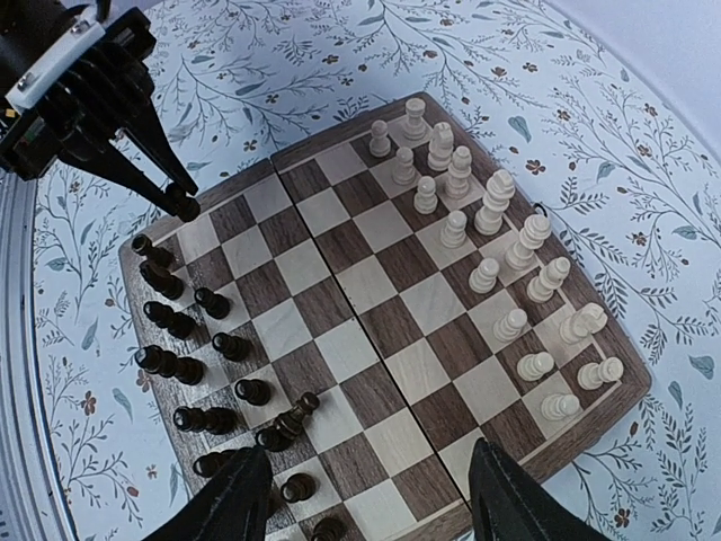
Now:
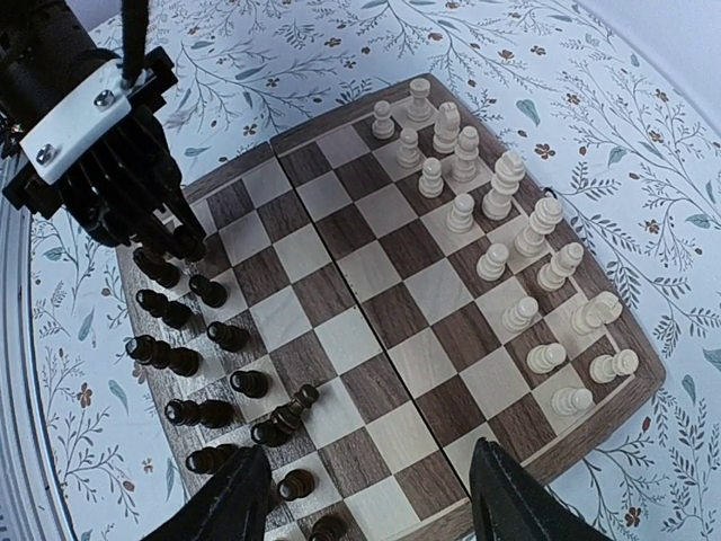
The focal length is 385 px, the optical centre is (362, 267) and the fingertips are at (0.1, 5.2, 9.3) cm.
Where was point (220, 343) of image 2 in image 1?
[224, 353]
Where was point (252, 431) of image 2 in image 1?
[256, 437]
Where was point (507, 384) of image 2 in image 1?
[498, 391]
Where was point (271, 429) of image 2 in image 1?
[274, 435]
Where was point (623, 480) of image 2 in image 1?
[612, 483]
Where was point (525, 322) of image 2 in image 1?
[515, 333]
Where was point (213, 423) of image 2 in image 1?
[218, 429]
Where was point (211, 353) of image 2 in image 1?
[215, 362]
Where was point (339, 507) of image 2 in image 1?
[339, 509]
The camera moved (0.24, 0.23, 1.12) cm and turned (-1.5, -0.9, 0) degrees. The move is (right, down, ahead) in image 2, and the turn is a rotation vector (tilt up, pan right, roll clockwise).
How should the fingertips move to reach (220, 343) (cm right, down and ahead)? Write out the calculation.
In image 1: (224, 353)
Lens distortion: small
Without the rotation = (224, 353) rotated by (1.5, 0.9, 0) degrees = (232, 342)
Parallax in x = 232 − 220 = 12 px
Pixels from centre = 232 − 362 = -130 px
Depth = (focal length × move right − pixels from centre × move ahead) ÷ parallax = (385 × 0.24 − (-130) × 1.12) ÷ 12 = (92.4 − (-145.6)) ÷ 12 = 238 ÷ 12 = 19.8 cm
Right of the camera ≈ -7.8 cm
Down from the camera ≈ 4.1 cm
From the fingertips = (right, down, depth) − fingertips = (-7.8, 4.1, 19.8) − (0.1, 5.2, 9.3) = (-7.9, -1.1, 10.5) cm
Between the fingers? no
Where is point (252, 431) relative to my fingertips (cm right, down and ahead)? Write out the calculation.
In image 1: (256, 437)
Lens distortion: too large to triangulate
Estimated depth ≈ 17.1 cm
Right of the camera ≈ -5.3 cm
Down from the camera ≈ 8.0 cm
From the fingertips = (right, down, depth) − fingertips = (-5.3, 8.0, 17.1) − (0.1, 5.2, 9.3) = (-5.4, 2.8, 7.8) cm
Between the fingers? no
